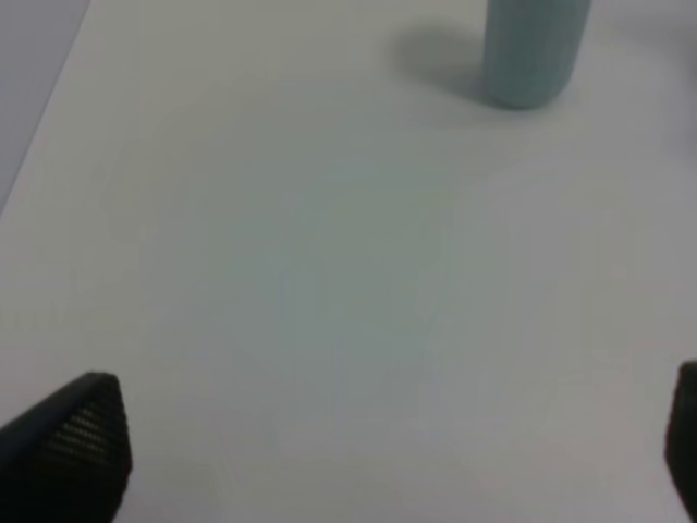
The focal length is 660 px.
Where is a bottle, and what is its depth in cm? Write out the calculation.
Position in the image: (534, 37)
Endpoints: (485, 48), (576, 56)
Size in pixels = √((576 - 485)² + (56 - 48)²) = 91 px
Real size ≈ 5.9 cm
Distance = focal length × real size / size in pixels = 660 × 5.9 / 91 = 42.8 cm
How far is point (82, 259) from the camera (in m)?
0.417
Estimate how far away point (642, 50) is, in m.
0.496
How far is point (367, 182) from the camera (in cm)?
43.8
